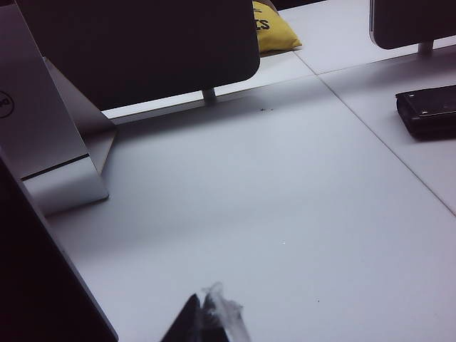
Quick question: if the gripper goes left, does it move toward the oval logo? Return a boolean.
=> true
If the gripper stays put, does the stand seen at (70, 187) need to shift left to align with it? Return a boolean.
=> false
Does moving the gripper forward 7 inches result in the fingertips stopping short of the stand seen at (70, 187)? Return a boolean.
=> true
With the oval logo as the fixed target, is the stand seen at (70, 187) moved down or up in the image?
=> up
